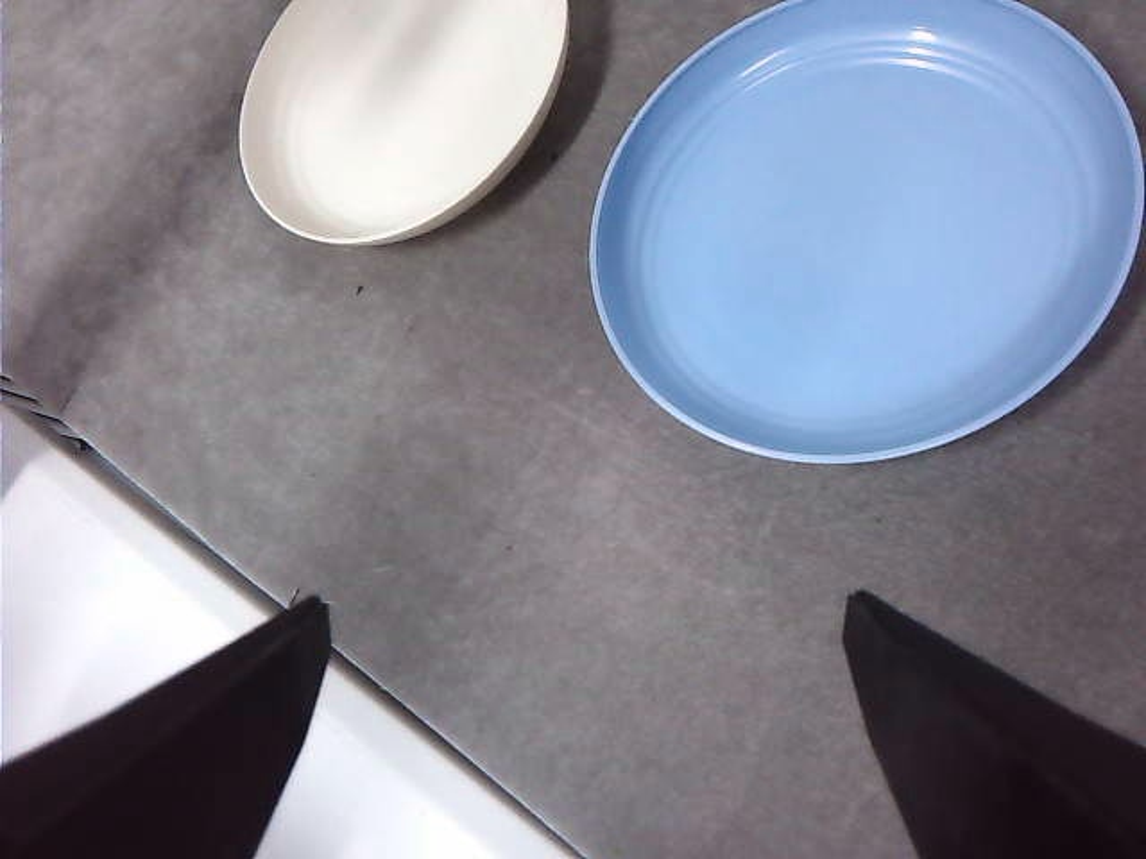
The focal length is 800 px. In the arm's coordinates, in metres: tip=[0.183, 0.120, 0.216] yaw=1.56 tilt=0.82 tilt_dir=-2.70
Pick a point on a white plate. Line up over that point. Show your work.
White plate: at (403, 108)
Where the gripper would land: (813, 684)
Gap right in the picture ≈ -0.189 m
Gap up in the picture ≈ 0.298 m
Picture right, in the arm's axes = (cos(yaw), sin(yaw)) = (cos(1.56), sin(1.56)) = (0.011, 1.000)
Picture up, in the arm's axes = (-sin(yaw), cos(yaw)) = (-1.000, 0.011)
Move = gap right * picture right + gap up * picture up = -0.189 * (0.011, 1.000) + 0.298 * (-1.000, 0.011) = (-0.300, -0.186) m
Goal = tip + move = (0.183, 0.120) + (-0.300, -0.186) = (-0.117, -0.066) m
Distance to move = sqrt((-0.300)^2 + (-0.186)^2) = 0.353 m
Lined up before moving (within 0.02 m)? 0.353 >= 0.02, so no
